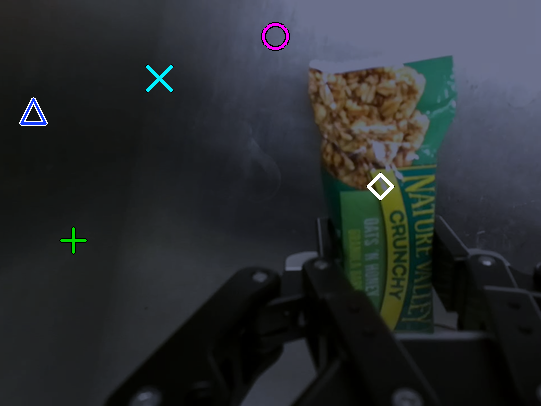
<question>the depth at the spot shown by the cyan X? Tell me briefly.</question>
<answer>About 18.4 centimetres from the camera.</answer>
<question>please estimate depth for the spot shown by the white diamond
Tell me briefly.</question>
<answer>13.8 centimetres or so.</answer>
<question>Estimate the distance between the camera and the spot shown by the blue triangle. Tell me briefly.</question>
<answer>That's 19.1 centimetres.</answer>
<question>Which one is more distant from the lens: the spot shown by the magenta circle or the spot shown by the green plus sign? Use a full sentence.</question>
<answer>The spot shown by the green plus sign is the more distant one.</answer>
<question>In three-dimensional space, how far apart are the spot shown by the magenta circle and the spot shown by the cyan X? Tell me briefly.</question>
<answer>The distance is about 5.4 centimetres.</answer>
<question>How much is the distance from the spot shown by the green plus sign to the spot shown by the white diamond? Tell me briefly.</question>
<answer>It's about 15.4 centimetres.</answer>
